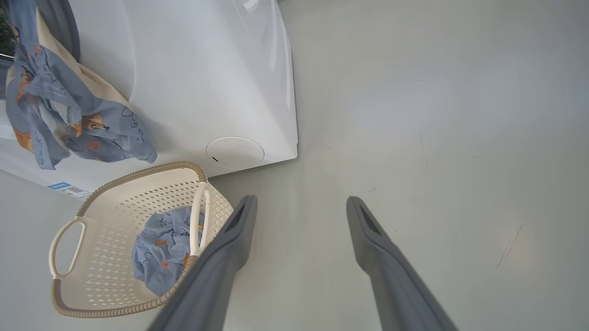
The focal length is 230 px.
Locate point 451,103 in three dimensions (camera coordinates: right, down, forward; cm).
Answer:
(30.1, -11.6, 42.4)

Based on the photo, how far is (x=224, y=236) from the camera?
7.3 centimetres

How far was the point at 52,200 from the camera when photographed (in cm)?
66.9

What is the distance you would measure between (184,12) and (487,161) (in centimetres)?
46.8

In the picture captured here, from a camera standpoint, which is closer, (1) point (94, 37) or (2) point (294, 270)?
(1) point (94, 37)

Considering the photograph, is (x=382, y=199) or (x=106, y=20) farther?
(x=382, y=199)

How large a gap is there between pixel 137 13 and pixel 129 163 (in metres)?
0.313

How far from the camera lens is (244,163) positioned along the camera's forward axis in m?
0.461

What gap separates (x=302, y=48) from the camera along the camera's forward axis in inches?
25.40

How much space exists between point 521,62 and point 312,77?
431 mm

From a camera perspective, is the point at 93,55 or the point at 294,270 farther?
the point at 294,270

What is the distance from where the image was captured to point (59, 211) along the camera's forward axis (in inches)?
24.90

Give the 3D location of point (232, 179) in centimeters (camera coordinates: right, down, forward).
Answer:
(-14.0, 3.5, 50.2)

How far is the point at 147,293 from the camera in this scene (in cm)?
42.1

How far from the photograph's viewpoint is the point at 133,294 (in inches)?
16.52

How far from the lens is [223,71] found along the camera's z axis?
0.892ft

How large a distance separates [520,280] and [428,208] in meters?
0.139

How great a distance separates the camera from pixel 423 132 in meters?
0.415

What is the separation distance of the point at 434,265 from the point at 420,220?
2.61 inches

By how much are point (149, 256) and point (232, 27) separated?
40.5 centimetres

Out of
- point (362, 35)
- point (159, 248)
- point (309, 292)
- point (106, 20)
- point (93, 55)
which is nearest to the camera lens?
point (106, 20)

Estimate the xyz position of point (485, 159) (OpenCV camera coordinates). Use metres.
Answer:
(0.312, -0.008, 0.359)

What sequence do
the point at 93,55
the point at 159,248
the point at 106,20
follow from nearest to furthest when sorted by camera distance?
the point at 106,20 < the point at 93,55 < the point at 159,248
